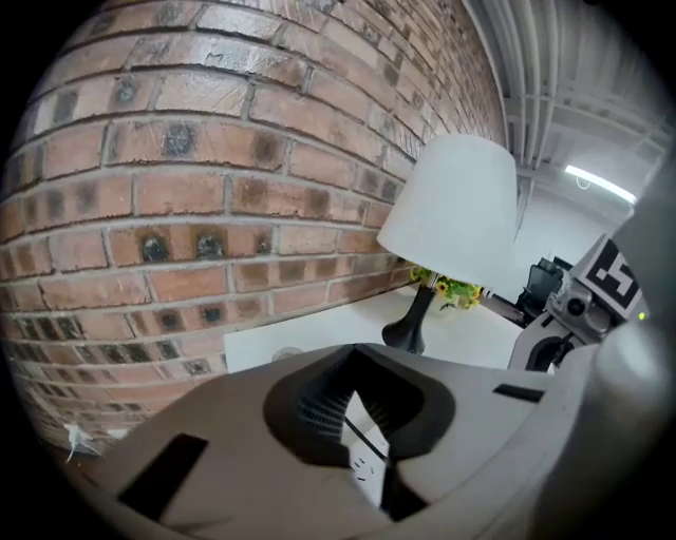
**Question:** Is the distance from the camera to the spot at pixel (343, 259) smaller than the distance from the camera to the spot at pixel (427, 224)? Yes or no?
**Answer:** no

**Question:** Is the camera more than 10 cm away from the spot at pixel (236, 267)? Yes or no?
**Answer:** yes

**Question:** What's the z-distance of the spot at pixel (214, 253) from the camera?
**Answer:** 17.8 cm

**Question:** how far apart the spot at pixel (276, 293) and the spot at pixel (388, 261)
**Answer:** 30.6 cm

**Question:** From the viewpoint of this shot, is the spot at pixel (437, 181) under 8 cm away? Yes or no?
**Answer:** no

